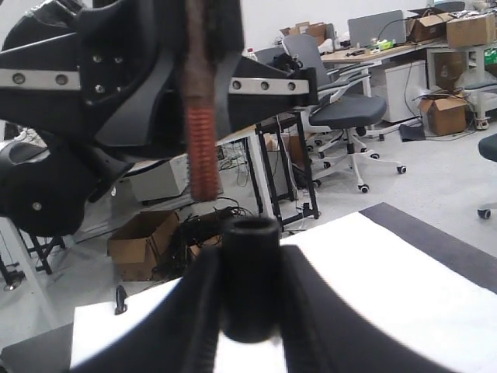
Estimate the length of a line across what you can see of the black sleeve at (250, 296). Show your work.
Actual span ≈ 3.5 cm
Edges: (250, 216), (250, 343)
Apparent span = 343 - 216 = 127 px
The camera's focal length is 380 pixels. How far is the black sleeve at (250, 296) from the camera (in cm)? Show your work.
Distance = focal length * actual span / apparent span = 380 * 3.5 / 127 = 10.5 cm
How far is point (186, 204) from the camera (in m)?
3.11
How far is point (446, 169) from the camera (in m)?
2.64
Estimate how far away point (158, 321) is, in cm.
7.6
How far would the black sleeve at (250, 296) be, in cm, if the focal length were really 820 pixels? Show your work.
Distance = focal length * actual span / apparent span = 820 * 3.5 / 127 = 22.6 cm
